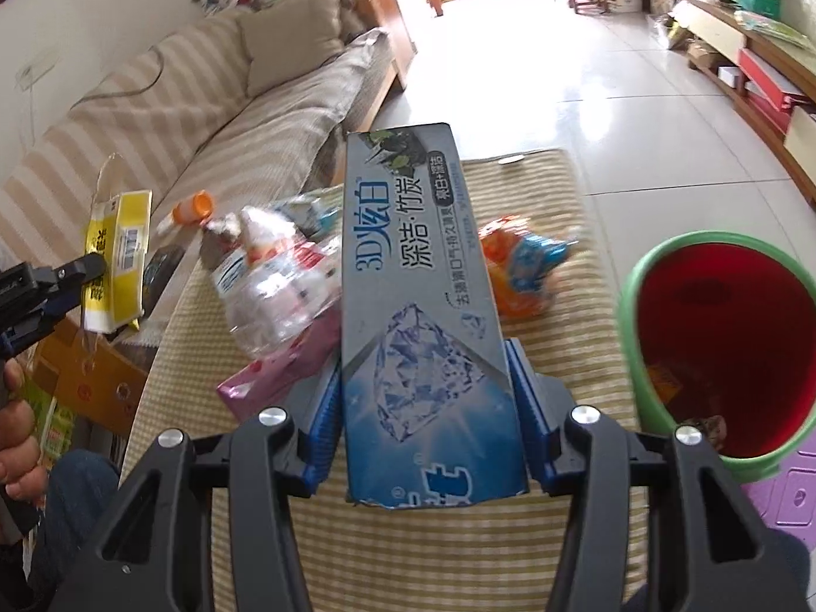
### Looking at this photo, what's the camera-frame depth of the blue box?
11.0cm

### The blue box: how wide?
4.7cm

